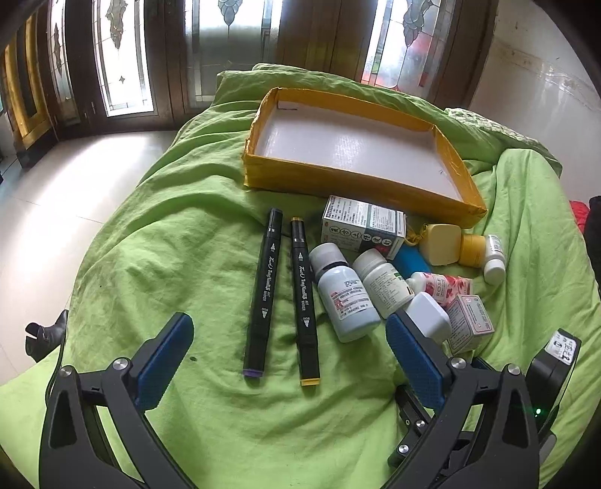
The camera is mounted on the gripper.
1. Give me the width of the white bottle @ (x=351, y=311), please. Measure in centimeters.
3.3
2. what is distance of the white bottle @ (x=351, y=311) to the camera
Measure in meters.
0.152
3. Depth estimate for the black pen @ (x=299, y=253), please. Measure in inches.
7.6
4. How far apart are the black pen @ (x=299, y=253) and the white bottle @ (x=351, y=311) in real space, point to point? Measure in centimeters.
6.6
